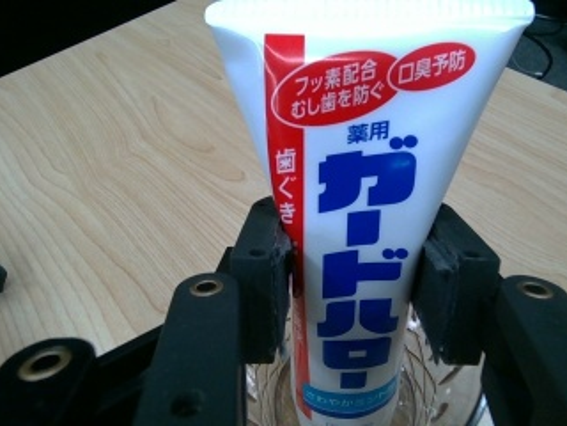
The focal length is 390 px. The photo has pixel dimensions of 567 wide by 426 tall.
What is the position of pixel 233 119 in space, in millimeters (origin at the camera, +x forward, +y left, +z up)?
(318, 40, 76)

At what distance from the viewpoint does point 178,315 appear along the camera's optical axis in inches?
2.54

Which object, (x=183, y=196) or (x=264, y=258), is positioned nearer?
(x=264, y=258)

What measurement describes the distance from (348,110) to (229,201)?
20.7cm

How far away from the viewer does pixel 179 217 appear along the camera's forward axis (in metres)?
0.263

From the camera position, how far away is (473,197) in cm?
23.9

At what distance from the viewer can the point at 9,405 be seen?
0.052 meters

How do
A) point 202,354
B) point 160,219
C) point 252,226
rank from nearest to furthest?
point 202,354 < point 252,226 < point 160,219

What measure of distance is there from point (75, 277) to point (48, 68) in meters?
0.263

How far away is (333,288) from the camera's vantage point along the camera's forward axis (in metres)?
0.084

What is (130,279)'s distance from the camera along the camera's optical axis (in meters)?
0.239

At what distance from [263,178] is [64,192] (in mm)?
145

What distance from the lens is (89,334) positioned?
0.723 ft

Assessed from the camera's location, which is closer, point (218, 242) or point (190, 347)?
point (190, 347)

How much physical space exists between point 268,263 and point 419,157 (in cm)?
3.4

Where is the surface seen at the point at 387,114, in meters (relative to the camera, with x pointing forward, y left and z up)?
(0.064, -0.018, 0.017)

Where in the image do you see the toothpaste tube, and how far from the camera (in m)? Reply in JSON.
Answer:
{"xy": [358, 178], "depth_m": 0.071}

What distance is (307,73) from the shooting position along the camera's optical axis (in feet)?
0.200
